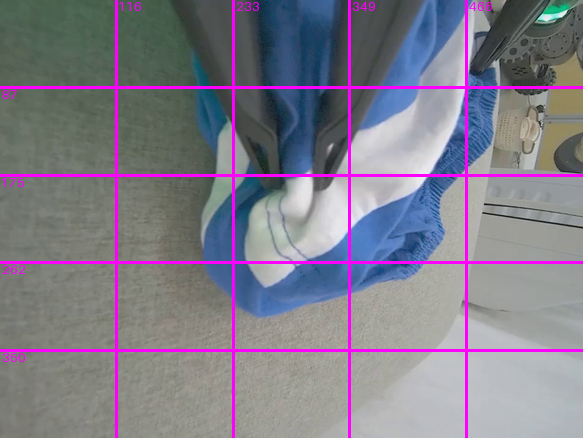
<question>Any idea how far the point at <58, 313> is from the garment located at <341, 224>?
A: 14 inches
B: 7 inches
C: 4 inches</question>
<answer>C</answer>
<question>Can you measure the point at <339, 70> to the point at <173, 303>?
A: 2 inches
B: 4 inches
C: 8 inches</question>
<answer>B</answer>
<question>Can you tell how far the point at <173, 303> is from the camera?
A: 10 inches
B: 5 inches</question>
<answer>B</answer>
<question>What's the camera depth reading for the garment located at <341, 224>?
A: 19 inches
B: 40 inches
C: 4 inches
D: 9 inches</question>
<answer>C</answer>
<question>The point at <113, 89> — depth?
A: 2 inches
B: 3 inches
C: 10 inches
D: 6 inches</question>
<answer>B</answer>
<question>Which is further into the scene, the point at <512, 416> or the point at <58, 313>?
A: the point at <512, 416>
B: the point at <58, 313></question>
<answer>A</answer>
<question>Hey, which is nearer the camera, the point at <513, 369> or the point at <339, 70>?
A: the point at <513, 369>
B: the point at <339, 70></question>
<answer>B</answer>
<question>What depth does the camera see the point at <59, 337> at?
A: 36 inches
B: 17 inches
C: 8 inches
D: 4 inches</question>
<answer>D</answer>
